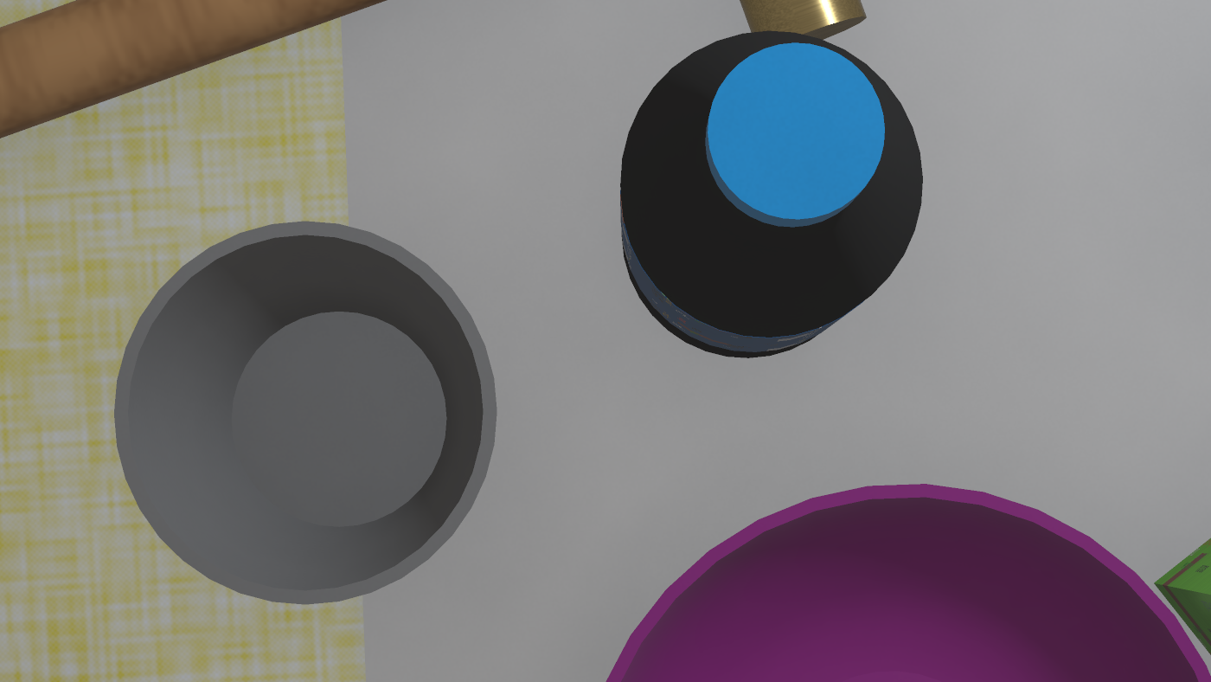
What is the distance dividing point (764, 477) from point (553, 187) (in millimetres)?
86

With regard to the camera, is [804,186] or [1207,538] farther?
[1207,538]

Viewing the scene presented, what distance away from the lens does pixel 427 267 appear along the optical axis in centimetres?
69.0

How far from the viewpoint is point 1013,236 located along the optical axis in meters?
0.774

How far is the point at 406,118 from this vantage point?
77.6 centimetres

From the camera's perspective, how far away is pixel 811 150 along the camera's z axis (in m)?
0.543

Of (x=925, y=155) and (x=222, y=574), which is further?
(x=925, y=155)

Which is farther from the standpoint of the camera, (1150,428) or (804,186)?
(1150,428)

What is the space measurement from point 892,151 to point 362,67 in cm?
19.9

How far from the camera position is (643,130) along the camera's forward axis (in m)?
0.629

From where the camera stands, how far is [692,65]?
630mm

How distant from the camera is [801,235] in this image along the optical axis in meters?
0.580

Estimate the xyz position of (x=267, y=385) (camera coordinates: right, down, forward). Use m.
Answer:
(-0.081, 0.011, 0.769)

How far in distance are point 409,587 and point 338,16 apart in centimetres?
13.7

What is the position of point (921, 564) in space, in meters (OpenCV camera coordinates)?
(0.074, 0.052, 0.751)

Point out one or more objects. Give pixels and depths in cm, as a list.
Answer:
- bottle (765,192): 54.3 cm

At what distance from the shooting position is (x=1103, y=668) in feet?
2.455

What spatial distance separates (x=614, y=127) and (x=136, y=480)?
0.157 meters
